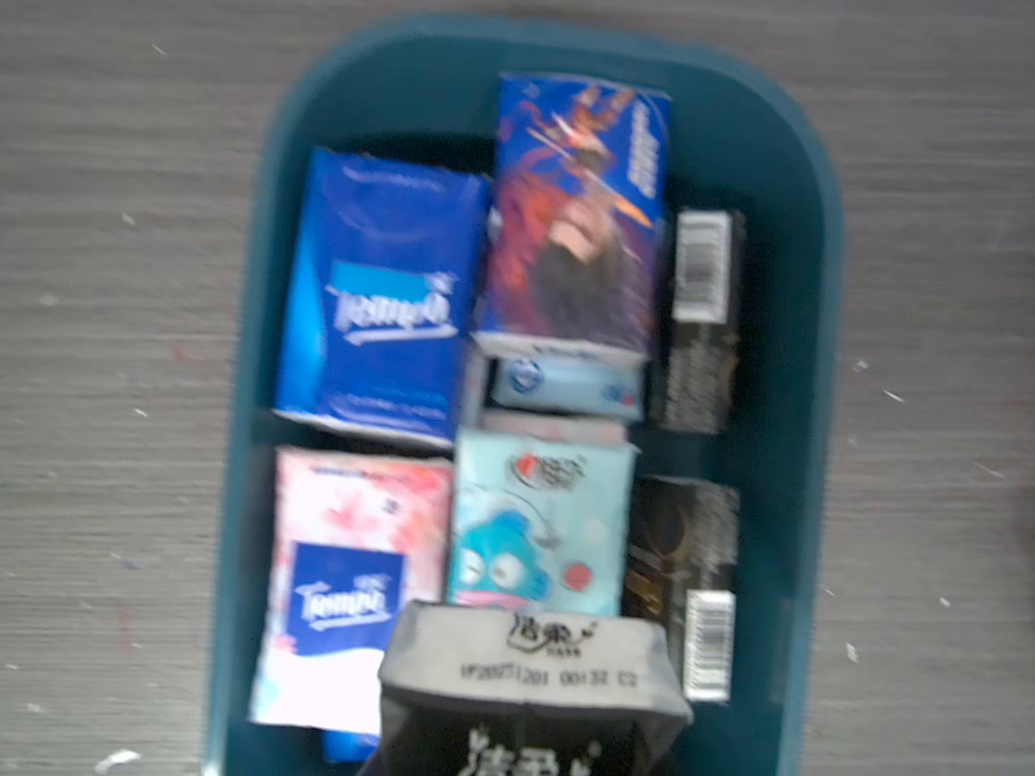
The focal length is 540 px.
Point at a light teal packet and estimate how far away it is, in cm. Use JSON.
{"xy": [538, 521], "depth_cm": 15.5}
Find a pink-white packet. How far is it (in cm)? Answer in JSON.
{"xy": [352, 573], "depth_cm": 15.4}
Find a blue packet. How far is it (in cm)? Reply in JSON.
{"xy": [379, 296], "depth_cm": 15.4}
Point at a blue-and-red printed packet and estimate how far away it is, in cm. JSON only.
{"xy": [575, 211], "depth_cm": 15.3}
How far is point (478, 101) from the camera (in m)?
0.17
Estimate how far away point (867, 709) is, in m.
0.22
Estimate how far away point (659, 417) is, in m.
0.17
